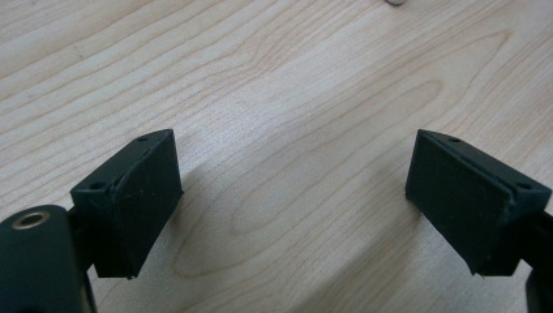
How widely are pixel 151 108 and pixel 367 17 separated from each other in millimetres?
108

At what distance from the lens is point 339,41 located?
0.429 feet

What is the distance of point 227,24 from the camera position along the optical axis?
0.133 meters

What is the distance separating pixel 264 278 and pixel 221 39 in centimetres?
10.3

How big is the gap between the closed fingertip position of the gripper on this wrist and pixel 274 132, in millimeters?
9

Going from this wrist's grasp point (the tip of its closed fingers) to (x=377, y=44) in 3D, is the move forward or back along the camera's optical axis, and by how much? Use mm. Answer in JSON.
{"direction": "forward", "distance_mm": 22}

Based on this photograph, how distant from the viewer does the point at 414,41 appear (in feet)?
0.431

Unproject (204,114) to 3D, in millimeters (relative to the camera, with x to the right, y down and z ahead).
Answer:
(-30, -17, 115)

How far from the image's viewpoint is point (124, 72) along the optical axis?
0.401 feet

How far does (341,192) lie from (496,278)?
0.057 m

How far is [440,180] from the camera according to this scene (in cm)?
7.7

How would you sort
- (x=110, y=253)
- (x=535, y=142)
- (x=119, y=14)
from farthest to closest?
(x=119, y=14) → (x=535, y=142) → (x=110, y=253)

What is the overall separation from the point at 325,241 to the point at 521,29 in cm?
14.1

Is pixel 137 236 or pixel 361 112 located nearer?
pixel 137 236

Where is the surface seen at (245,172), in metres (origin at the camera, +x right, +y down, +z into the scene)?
(-0.012, 0.006, 0.106)

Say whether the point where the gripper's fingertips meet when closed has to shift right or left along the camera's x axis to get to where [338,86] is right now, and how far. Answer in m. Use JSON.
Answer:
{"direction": "right", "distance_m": 0.022}

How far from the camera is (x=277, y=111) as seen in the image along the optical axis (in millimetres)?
116

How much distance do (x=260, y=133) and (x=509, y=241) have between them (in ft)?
0.268

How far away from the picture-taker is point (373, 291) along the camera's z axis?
0.302 feet

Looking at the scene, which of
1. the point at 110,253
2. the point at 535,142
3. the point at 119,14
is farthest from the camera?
the point at 119,14

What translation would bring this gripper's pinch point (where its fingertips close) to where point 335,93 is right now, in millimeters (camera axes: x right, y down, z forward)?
(20, -22, 12)

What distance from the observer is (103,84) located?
12.0cm

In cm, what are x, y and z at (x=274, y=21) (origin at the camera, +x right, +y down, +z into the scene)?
(-0.1, -6.4, 13.4)

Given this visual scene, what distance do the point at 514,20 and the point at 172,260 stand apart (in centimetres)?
18.7

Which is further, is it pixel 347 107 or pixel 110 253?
pixel 347 107

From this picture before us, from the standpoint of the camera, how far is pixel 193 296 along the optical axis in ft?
0.300
